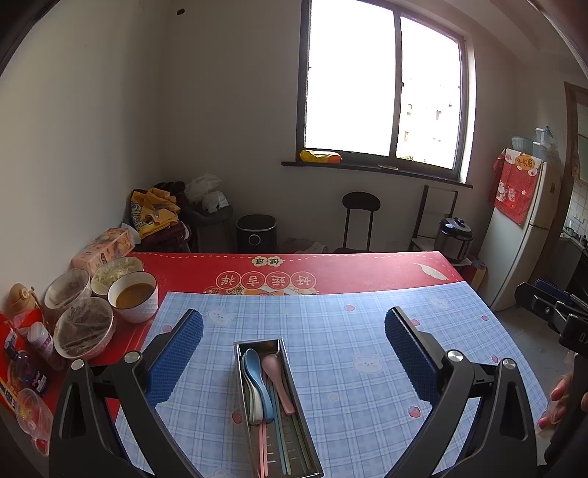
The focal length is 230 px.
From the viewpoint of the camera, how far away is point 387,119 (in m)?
1.320

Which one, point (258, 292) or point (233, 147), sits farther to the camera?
point (233, 147)

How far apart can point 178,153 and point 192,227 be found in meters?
0.529

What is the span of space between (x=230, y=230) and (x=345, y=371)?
3.965 feet

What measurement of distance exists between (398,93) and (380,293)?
1444 millimetres

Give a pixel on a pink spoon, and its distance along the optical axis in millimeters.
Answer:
(278, 378), 362 millimeters

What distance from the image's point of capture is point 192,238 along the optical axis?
1.139 m

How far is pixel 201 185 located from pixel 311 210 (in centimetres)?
69.2

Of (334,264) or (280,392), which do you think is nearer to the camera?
(280,392)

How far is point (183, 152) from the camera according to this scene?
1205 millimetres

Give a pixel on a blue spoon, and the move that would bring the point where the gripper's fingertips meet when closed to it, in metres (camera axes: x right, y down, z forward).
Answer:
(255, 378), offset (-0.065, 0.204, 0.219)

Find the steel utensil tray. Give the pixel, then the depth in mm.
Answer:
[276, 407], 318 mm

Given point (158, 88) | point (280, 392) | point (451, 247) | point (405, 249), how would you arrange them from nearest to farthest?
point (280, 392) → point (158, 88) → point (451, 247) → point (405, 249)

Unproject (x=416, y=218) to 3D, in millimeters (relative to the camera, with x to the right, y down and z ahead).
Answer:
(945, -197, 1532)

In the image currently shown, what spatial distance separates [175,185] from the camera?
1.119 metres

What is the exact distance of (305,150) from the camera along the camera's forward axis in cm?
129.9

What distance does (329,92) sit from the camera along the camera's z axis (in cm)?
122.3

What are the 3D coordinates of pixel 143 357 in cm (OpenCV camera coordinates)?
(-5.8, 4.4, 6.6)

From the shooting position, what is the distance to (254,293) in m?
0.590

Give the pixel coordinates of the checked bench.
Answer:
[367,331]

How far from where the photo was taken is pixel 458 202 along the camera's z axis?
4.863ft
